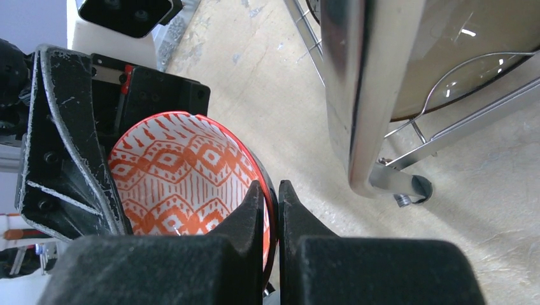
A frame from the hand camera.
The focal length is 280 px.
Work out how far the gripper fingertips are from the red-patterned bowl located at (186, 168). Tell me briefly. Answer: The distance from the fingertips to the red-patterned bowl located at (186, 168) is 6 centimetres.
